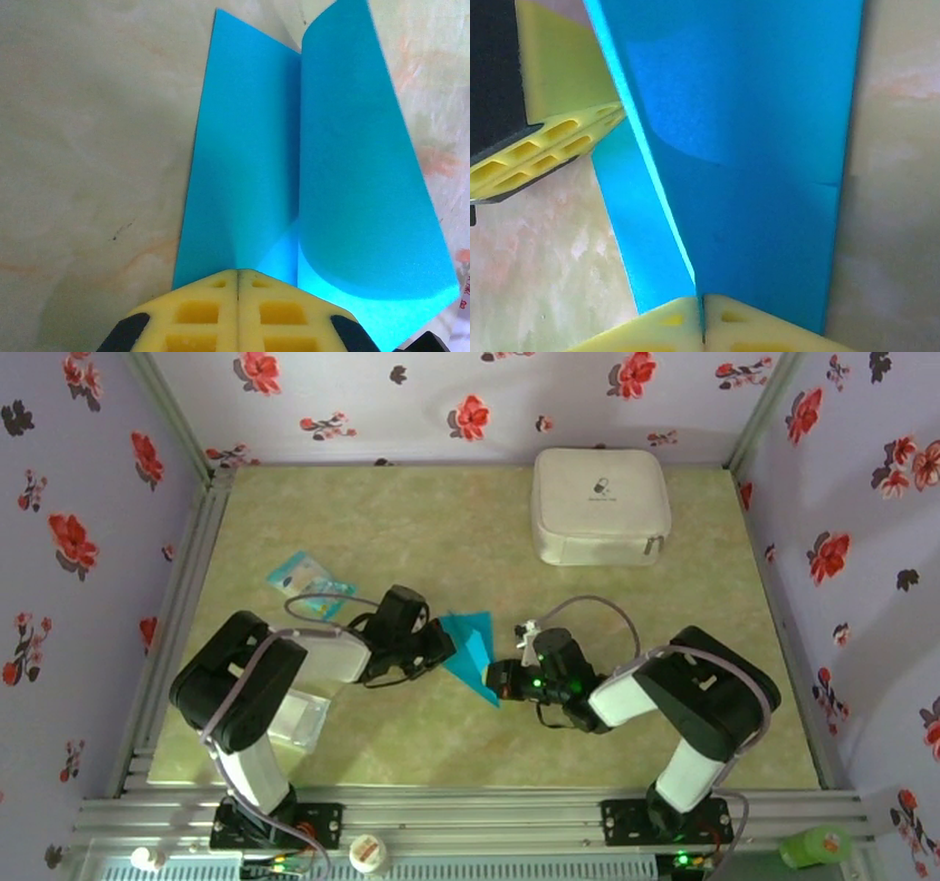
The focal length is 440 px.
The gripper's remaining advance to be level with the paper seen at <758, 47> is two centimetres.
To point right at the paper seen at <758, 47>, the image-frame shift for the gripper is up.
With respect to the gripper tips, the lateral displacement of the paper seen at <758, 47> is one centimetre right.
